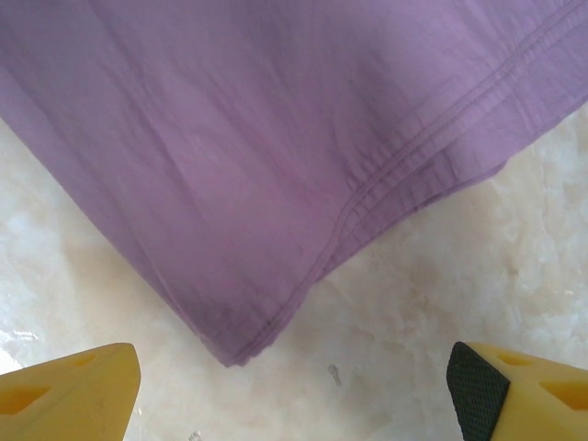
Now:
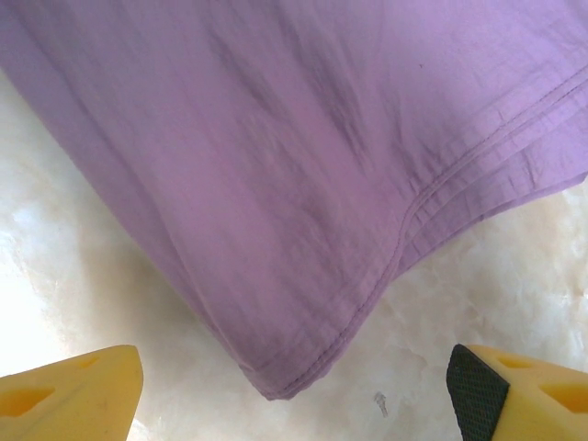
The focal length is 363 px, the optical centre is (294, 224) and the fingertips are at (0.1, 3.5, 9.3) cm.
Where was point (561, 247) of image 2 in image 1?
[494, 232]
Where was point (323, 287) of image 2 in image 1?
[265, 269]
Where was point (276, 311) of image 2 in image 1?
[224, 291]
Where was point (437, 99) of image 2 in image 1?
[366, 110]
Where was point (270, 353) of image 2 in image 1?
[222, 324]
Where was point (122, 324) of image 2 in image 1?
[103, 312]
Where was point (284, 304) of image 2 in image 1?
[231, 284]
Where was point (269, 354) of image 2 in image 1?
[221, 325]
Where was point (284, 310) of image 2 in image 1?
[231, 289]
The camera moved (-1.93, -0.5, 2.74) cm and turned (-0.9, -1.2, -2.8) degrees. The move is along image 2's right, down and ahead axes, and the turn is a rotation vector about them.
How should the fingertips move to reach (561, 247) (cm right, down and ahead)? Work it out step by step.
In image 1: (494, 232)
Lens distortion: small
Corrected for the turn = (494, 232) rotated by (0.9, 1.2, 2.8) degrees = (503, 236)
Disparity in x = 503 - 561 = -58 px
Pixels from centre = 503 - 294 = 209 px
Depth = (focal length × move right - pixels from centre × move ahead) / disparity = (363 × (-1.93) - 209 × 2.74) / (-58) = (-700.59 - 572.66) / (-58) = -1273.25 / (-58) = 22.0 cm
Right of the camera ≈ 16.5 cm
Down from the camera ≈ 1.4 cm
From the fingertips = (right, down, depth) - fingertips = (16.5, 1.4, 22.0) - (0.1, 3.5, 9.3) = (16.4, -2.1, 12.7) cm
Is that point where the fingertips would close? no
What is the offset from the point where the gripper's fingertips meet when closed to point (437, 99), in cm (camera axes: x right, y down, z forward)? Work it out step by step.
In image 1: (366, 110)
Lens distortion: small
Corrected for the turn = (366, 110) rotated by (0.9, 1.2, 2.8) degrees = (380, 107)
Disparity in x = 380 - 437 = -57 px
Pixels from centre = 380 - 294 = 86 px
Depth = (focal length × move right - pixels from centre × move ahead) / disparity = (363 × (-1.93) - 86 × 2.74) / (-57) = (-700.59 - 235.64) / (-57) = -936.23 / (-57) = 16.4 cm
Right of the camera = (x - centre x) × depth / focal length = (437 - 294) × 16.4 / 363 = 6.5 cm
Down from the camera = (y - centre y) × depth / focal length = (99 - 224) × 16.4 / 363 = -5.6 cm
From the fingertips = (right, down, depth) - fingertips = (6.5, -5.6, 16.4) - (0.1, 3.5, 9.3) = (6.4, -9.1, 7.1) cm
Is that point where the fingertips would close? no
